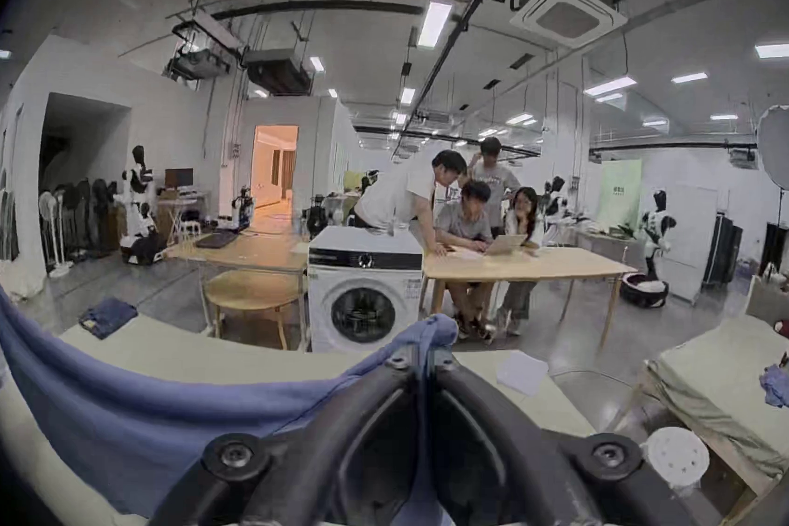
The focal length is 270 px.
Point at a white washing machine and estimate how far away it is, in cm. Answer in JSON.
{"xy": [364, 274], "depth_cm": 127.6}
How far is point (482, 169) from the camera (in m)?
2.416
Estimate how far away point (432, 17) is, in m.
2.723
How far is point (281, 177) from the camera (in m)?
5.832
